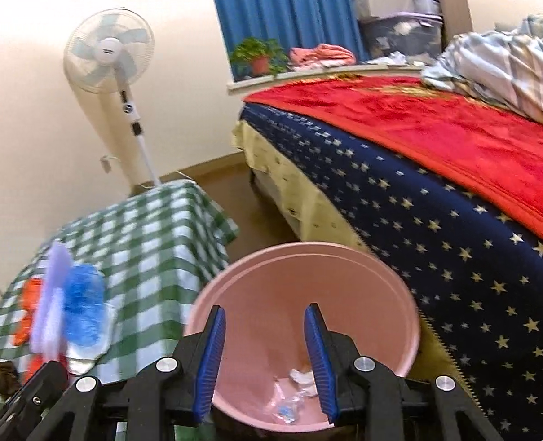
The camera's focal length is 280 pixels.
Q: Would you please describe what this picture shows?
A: A robot gripper's dark fingers point towards a round pink tub holding a few small scraps, between a table with a green checked cloth and a surface draped in red and dark floral fabric, with a fan and a potted plant in the background.
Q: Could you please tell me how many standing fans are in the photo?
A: One fan
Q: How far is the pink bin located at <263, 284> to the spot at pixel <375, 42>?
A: ~2.470 m
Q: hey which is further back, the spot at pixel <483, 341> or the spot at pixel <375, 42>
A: the spot at pixel <375, 42>
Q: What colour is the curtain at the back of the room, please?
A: The curtain is blue.
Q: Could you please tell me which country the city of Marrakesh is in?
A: Morocco
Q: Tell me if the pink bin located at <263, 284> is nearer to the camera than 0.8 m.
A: yes
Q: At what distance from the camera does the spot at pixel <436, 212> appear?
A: ~0.210 m
